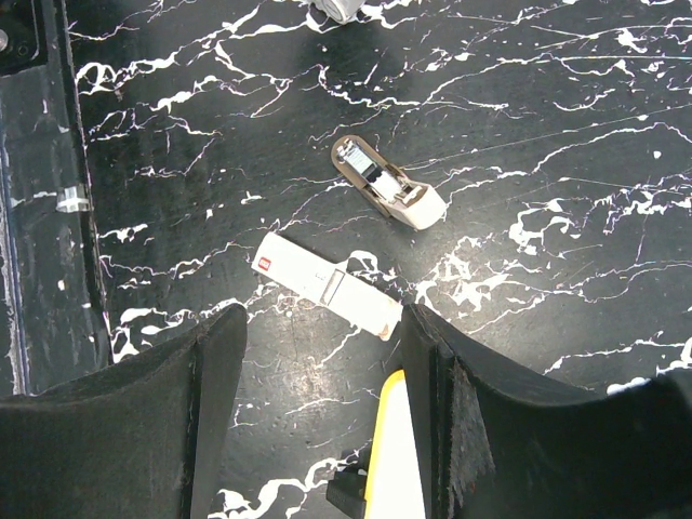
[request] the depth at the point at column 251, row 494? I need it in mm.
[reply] 305 mm.
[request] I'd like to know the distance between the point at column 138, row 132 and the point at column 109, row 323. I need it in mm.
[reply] The distance is about 153 mm.
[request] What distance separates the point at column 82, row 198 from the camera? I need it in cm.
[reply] 34.3 cm.
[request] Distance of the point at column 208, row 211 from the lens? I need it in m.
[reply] I'd estimate 0.323 m.
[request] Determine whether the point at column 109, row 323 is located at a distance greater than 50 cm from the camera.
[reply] No
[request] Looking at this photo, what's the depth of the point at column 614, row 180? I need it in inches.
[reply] Around 11.1 in.
